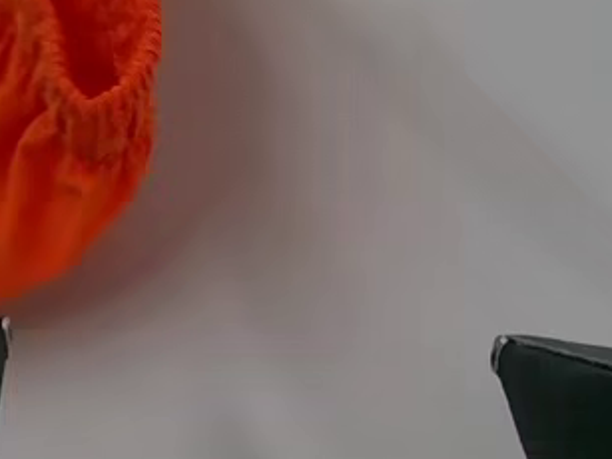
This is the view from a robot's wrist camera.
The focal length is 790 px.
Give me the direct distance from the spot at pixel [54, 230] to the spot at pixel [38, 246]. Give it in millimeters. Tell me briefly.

5mm

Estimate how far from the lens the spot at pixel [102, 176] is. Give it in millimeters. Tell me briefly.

About 187mm from the camera.

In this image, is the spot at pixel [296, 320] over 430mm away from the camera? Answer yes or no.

No

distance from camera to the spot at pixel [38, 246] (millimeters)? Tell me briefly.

Close to 184mm.

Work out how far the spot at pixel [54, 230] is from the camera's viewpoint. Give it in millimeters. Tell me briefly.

Looks like 186mm.

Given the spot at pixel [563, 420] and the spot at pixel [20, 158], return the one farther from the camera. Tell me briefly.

It would be the spot at pixel [20, 158].

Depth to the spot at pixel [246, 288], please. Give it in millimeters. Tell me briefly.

It's 195mm away.

